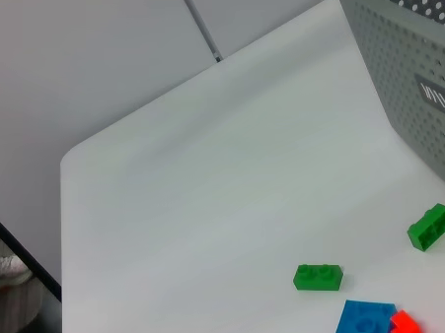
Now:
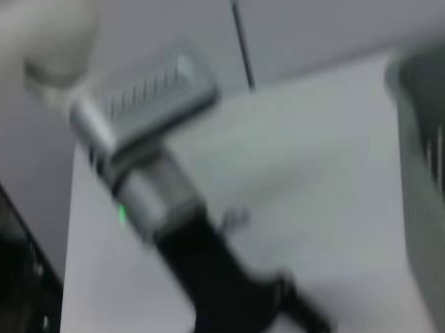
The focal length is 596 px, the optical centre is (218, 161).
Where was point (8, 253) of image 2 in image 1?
[50, 331]
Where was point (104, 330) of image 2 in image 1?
[102, 301]
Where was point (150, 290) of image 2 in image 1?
[144, 252]
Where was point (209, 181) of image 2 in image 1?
[190, 146]
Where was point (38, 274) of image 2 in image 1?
out of view
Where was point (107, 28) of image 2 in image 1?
[63, 35]
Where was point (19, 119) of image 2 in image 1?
[3, 151]
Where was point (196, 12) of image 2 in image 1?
out of view
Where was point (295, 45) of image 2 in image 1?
[253, 11]
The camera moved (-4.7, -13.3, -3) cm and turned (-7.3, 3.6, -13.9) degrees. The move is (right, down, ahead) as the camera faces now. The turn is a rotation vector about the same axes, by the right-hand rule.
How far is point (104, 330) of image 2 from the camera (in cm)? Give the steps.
Match in image 1: (102, 301)
Lens distortion: small
Without the rotation = (102, 301) rotated by (7.3, -3.6, 13.9) degrees = (44, 189)
Disparity in y = 189 - 330 = -141 px
Pixels from centre = 189 - 161 = 28 px
Depth = (focal length * move down - pixels from centre * move ahead) / disparity = (596 * (-13.3) - 28 * (-3)) / (-141) = (-7926.8 - (-84)) / (-141) = -7842.8 / (-141) = 55.6 cm
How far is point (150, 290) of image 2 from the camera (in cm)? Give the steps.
Match in image 1: (144, 252)
Lens distortion: small
Without the rotation = (144, 252) rotated by (7.3, -3.6, 13.9) degrees = (96, 152)
Disparity in y = 152 - 290 = -138 px
Pixels from centre = 152 - 161 = -9 px
Depth = (focal length * move down - pixels from centre * move ahead) / disparity = (596 * (-13.3) - (-9) * (-3)) / (-138) = (-7926.8 - 27) / (-138) = -7953.8 / (-138) = 57.6 cm
